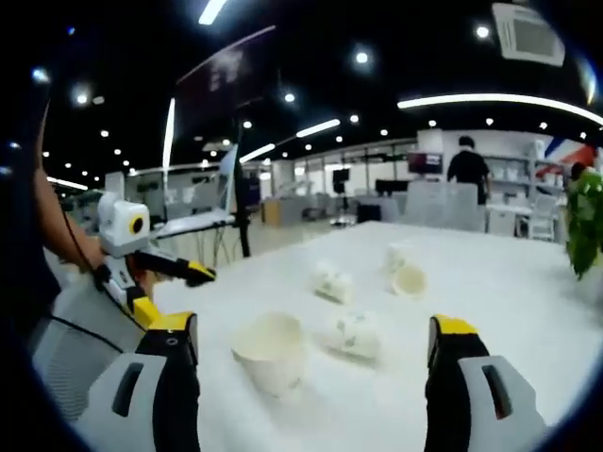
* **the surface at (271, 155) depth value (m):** 5.94
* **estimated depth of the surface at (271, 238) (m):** 4.58
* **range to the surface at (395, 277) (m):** 0.38
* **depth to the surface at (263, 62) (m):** 0.50
